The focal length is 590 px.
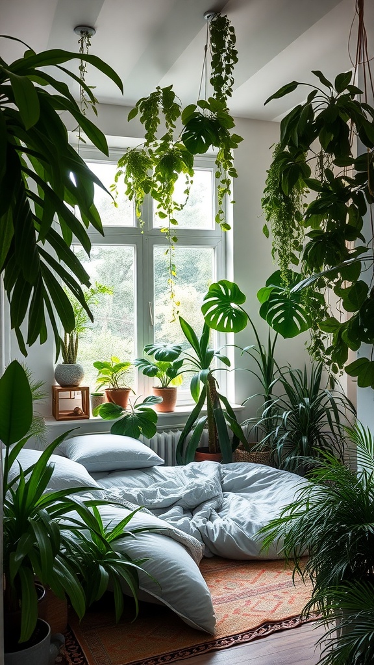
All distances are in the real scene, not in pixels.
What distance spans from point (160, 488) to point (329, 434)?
1.71m

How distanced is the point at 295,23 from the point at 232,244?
6.14 ft

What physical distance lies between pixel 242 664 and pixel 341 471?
0.79m

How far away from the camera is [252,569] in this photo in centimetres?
302

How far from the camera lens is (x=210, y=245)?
190 inches

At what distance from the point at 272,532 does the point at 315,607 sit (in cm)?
71

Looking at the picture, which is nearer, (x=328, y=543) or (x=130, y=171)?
(x=328, y=543)

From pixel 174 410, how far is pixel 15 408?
2.78 metres

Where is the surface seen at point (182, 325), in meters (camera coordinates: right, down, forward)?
(-0.04, -0.05, 4.38)

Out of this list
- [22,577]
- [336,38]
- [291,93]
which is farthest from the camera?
[291,93]

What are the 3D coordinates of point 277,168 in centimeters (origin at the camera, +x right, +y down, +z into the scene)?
(39, -70, 255)

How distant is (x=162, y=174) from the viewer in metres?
3.24

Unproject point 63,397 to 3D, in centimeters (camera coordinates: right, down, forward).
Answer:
(-89, 47, 427)

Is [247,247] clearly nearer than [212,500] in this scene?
No

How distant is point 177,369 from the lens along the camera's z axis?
4340 millimetres

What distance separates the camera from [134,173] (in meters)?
3.40

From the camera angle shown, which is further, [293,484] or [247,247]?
[247,247]

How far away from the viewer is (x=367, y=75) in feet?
8.83

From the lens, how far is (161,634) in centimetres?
236

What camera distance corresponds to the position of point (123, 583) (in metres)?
2.41

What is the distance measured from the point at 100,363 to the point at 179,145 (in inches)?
69.0

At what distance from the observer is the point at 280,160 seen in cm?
235

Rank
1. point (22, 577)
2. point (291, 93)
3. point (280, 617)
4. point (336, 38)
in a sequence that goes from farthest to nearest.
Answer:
point (291, 93) → point (336, 38) → point (280, 617) → point (22, 577)
